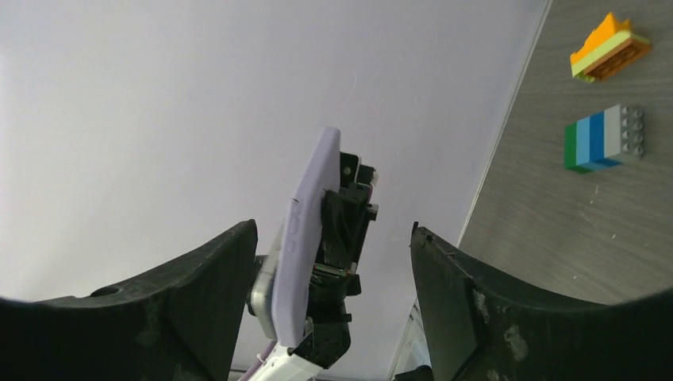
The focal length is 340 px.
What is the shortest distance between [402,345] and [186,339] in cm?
88.2

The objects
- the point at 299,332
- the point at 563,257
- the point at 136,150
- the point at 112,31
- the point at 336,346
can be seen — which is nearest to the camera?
the point at 299,332

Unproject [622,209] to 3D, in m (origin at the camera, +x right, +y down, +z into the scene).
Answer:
(0.344, 0.021, 0.411)

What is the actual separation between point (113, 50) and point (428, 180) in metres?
0.664

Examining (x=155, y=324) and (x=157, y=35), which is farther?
(x=157, y=35)

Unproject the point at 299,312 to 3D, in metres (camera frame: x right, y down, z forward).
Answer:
(-0.023, 0.073, 0.207)

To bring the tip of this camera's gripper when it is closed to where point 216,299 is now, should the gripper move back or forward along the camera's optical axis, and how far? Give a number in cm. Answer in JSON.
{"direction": "back", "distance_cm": 5.0}

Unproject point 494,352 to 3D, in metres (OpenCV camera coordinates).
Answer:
(0.031, 0.032, 0.067)

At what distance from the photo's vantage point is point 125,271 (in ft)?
2.380

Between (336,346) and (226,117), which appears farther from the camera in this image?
(226,117)

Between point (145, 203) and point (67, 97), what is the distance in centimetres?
23.3

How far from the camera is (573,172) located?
1.608ft

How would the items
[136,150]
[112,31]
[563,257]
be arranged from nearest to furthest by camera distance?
[563,257], [112,31], [136,150]

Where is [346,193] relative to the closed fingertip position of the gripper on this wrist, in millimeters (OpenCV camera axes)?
(11, -15, 190)

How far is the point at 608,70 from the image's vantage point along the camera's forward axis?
463mm

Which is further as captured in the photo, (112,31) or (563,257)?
(112,31)

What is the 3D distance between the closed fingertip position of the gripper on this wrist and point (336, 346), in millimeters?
310

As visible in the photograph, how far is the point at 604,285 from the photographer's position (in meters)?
0.412

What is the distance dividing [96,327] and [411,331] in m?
0.870

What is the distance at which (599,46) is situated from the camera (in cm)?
45.6

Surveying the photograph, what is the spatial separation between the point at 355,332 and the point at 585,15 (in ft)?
2.578

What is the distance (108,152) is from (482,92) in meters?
0.764

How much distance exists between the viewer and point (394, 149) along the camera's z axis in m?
0.737

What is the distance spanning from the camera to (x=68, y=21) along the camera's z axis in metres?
0.583

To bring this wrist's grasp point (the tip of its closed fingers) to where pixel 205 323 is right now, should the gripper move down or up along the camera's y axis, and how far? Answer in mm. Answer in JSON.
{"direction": "down", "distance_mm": 18}

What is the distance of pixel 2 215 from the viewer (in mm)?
657

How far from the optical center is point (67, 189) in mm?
661
